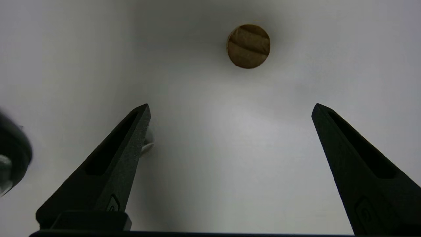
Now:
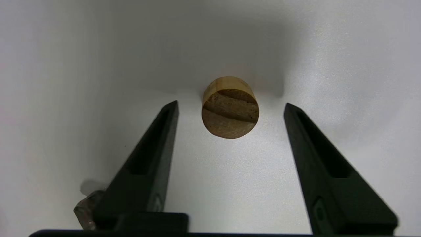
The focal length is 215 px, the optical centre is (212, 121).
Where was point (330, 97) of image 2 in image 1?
[327, 52]
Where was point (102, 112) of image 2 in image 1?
[147, 58]
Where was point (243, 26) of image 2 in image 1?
out of view
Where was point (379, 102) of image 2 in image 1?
[366, 58]
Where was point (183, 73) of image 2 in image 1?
[214, 27]
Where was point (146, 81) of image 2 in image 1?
[185, 32]
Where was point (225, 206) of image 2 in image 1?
[238, 155]
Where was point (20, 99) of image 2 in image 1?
[86, 45]
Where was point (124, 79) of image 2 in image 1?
[168, 31]
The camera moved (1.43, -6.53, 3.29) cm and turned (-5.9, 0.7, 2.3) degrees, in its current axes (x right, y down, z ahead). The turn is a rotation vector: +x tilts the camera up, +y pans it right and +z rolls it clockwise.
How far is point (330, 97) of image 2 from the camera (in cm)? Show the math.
Match in image 1: (327, 52)
Lens distortion: small
Corrected for the turn = (327, 52) rotated by (5.9, -0.7, -2.3) degrees = (325, 22)
Disparity in y = 22 - 97 = -75 px
Pixels from centre = 22 - 121 = -99 px
Depth = (focal length * move down - pixels from centre * move ahead) / disparity = (215 * (-6.53) - (-99) * 3.29) / (-75) = (-1403.95 - (-325.71)) / (-75) = -1078.24 / (-75) = 14.4 cm
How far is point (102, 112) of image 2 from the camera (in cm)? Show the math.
Match in image 1: (147, 58)
Lens distortion: small
Corrected for the turn = (147, 58) rotated by (5.9, -0.7, -2.3) degrees = (139, 36)
Disparity in y = 36 - 112 = -76 px
Pixels from centre = 36 - 121 = -85 px
Depth = (focal length * move down - pixels from centre * move ahead) / disparity = (215 * (-6.53) - (-85) * 3.29) / (-76) = (-1403.95 - (-279.65)) / (-76) = -1124.3 / (-76) = 14.8 cm
